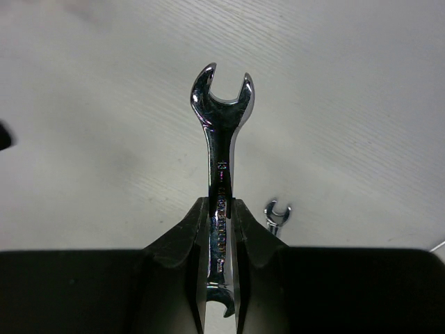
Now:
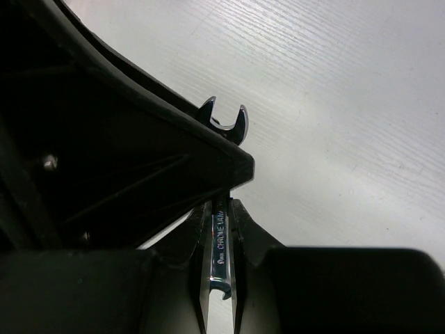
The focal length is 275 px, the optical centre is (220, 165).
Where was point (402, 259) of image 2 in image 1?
on the gripper
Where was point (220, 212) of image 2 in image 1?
moved
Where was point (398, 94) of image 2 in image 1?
[319, 124]
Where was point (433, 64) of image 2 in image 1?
[348, 96]
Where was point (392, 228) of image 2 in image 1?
hidden
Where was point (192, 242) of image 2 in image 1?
on the gripper
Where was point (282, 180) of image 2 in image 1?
hidden
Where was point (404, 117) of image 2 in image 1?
[326, 146]
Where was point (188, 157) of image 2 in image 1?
moved
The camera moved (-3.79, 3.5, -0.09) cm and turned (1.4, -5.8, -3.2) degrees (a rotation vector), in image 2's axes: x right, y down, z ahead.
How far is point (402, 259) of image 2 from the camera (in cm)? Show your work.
Match in image 1: it moves with the camera, so can't triangulate
Depth ≈ 3.2 cm
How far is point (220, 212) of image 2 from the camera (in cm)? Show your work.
Match in image 1: it moved, so can't triangulate
Depth ≈ 14.1 cm
